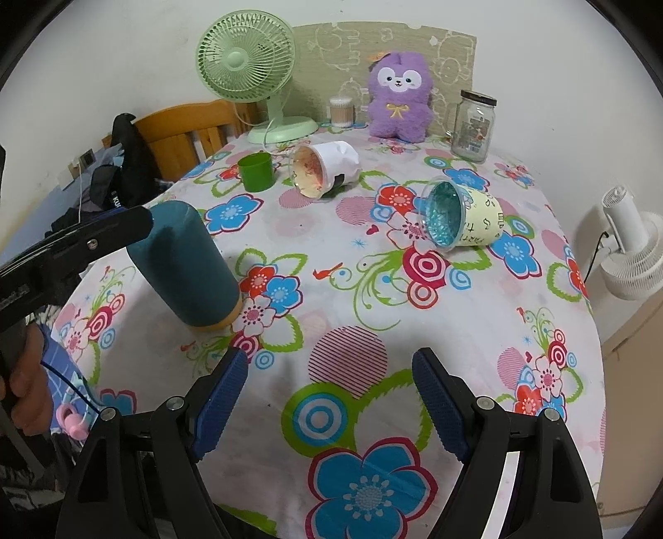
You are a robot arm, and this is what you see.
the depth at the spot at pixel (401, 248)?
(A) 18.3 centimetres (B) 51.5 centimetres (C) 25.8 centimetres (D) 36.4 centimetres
C
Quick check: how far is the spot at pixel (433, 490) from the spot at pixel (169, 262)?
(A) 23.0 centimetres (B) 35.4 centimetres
A
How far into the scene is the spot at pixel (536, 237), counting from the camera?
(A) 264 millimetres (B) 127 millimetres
A
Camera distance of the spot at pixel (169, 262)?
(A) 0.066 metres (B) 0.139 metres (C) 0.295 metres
B
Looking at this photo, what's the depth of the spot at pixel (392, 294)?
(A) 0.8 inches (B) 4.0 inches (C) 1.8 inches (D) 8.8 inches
D
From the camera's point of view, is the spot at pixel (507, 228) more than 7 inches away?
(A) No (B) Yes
B
